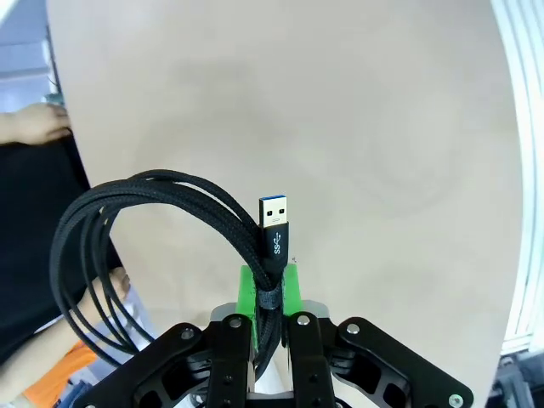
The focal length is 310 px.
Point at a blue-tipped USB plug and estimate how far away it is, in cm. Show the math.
Location: (274, 223)
Opposite edges: (262, 239), (288, 237)
Span in pixels = √((288 - 262)² + (239 - 237)²) = 26 px
Real span ≈ 1.2 cm
Distance from the camera = focal length × real span / span in pixels = 310 × 1.2 / 26 = 14.3 cm
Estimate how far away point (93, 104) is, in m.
0.39
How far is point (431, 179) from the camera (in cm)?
30.1
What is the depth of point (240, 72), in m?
0.32
